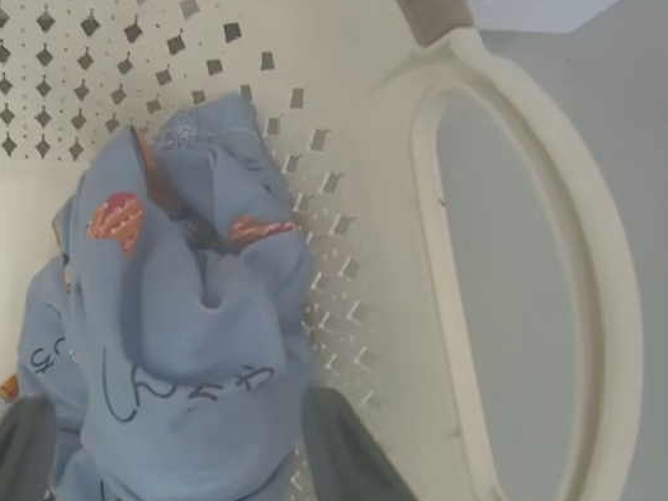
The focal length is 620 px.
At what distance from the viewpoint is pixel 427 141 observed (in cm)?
13.8

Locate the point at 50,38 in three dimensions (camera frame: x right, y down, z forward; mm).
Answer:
(-83, -63, 175)

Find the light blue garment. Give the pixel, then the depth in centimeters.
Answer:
(179,351), 11.9 centimeters

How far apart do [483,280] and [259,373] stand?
206 millimetres

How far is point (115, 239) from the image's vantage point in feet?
0.421

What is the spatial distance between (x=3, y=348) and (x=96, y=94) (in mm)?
113

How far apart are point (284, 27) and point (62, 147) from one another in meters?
0.111

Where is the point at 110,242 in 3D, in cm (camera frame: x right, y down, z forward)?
(-4.7, -0.2, 12.8)

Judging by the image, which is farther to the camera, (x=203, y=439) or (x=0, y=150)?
(x=0, y=150)

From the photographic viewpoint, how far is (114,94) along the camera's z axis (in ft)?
0.631

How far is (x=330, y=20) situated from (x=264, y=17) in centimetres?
1.9

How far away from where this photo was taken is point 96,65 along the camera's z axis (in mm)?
184

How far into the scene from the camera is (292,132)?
6.49 inches

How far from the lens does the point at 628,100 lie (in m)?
0.371

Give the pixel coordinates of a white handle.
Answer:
[610,288]

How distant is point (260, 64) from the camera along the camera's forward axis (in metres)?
0.163

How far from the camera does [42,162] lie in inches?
8.98
